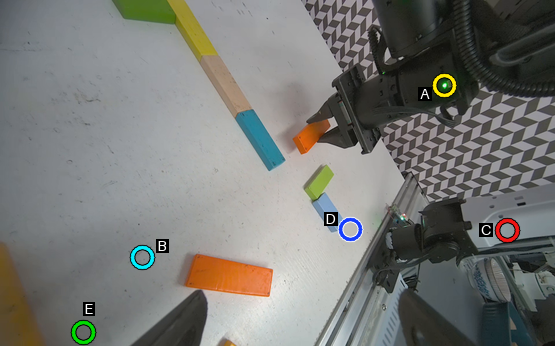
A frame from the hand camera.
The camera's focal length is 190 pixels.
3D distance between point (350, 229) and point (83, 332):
35.2 cm
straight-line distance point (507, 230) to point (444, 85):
21.7 cm
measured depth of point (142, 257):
17.8 cm
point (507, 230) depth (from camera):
26.0 cm
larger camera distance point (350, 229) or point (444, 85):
point (350, 229)
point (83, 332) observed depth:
14.5 cm
